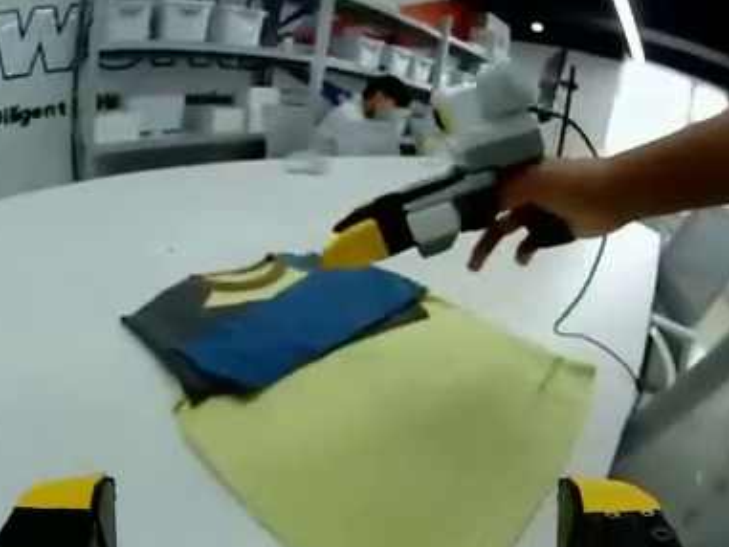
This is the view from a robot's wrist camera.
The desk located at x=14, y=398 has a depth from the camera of 23.4 cm.
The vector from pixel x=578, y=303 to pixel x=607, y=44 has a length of 587.3 cm.
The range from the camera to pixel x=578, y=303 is 60.0 cm.
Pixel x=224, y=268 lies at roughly 51.6 cm from the camera.
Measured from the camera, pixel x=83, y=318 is 35.8 cm away.
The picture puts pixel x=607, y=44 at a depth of 432.3 cm.
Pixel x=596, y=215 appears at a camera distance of 26.4 cm.
